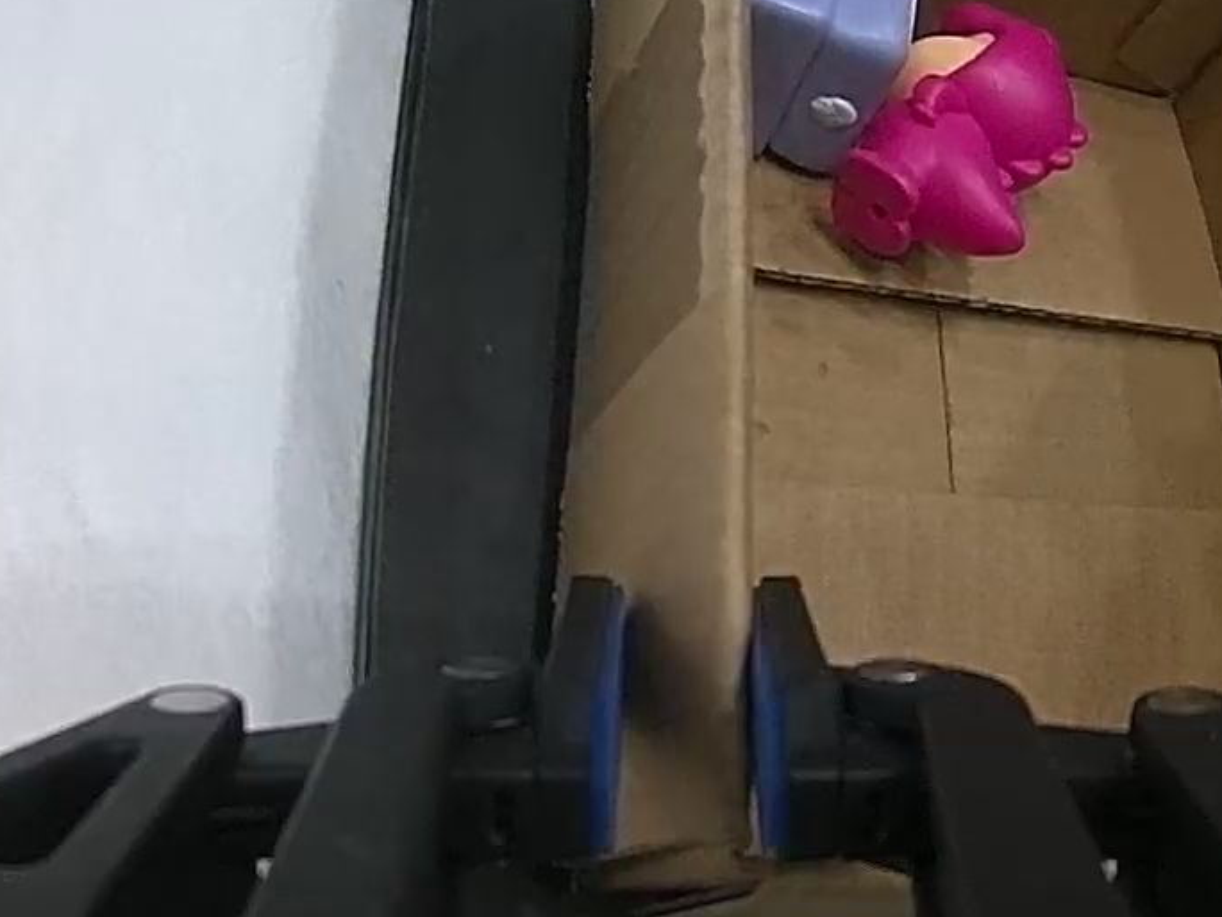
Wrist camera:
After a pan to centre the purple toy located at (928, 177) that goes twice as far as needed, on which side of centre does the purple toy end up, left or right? left
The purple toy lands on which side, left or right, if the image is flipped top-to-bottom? right
